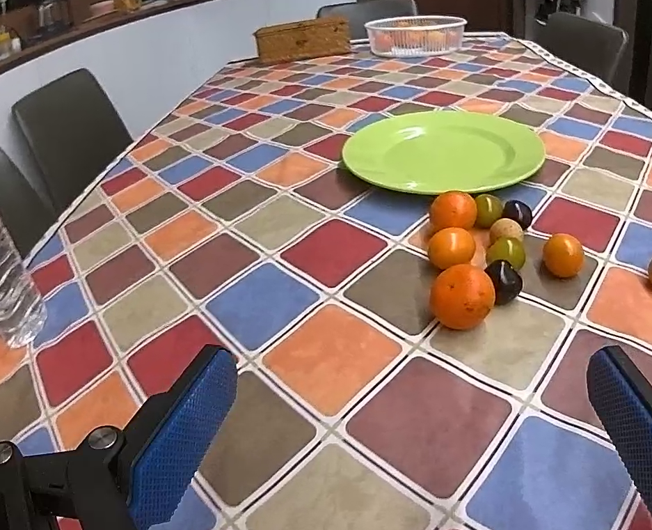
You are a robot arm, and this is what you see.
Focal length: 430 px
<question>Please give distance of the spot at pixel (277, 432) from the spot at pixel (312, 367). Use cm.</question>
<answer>Approximately 4.8cm.</answer>
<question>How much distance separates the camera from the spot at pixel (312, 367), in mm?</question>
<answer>Estimated at 258mm.</answer>
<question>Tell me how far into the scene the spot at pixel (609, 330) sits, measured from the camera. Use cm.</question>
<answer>Maybe 22.7cm.</answer>
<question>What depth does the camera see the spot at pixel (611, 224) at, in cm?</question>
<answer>Somewhere near 30.8cm.</answer>
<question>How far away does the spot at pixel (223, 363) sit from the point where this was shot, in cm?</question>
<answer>Its depth is about 11.2cm.</answer>
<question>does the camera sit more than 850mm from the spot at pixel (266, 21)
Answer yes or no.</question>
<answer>yes</answer>
